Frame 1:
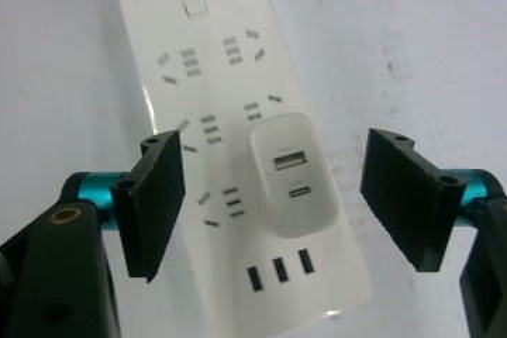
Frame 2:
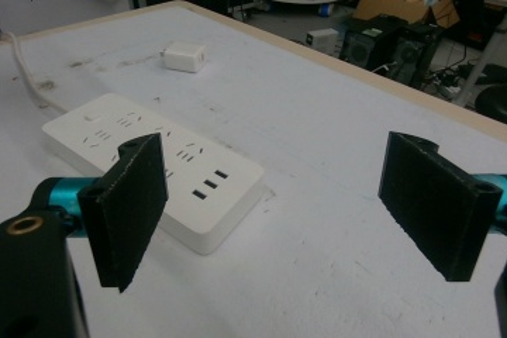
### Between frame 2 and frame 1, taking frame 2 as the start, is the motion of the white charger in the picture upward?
No

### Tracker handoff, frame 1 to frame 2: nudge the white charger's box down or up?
Up

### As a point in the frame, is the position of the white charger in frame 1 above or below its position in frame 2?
Below

